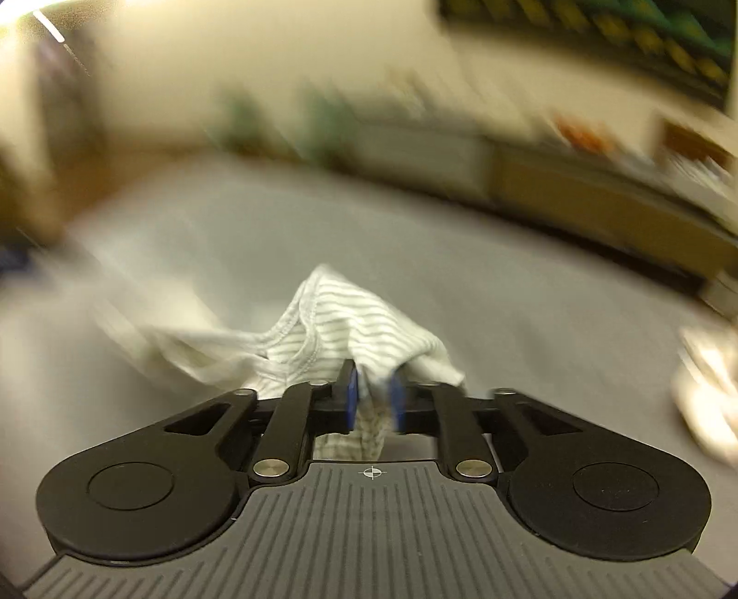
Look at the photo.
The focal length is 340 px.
the surface at 358,54 range from camera ... 1.5 meters.
depth difference (the surface at 358,126 farther than the surface at 113,244) ... 1.0 meters.
lens-to-surface at 493,267 distance ... 0.4 meters.
range the surface at 404,142 to the surface at 358,54 ... 0.7 meters.
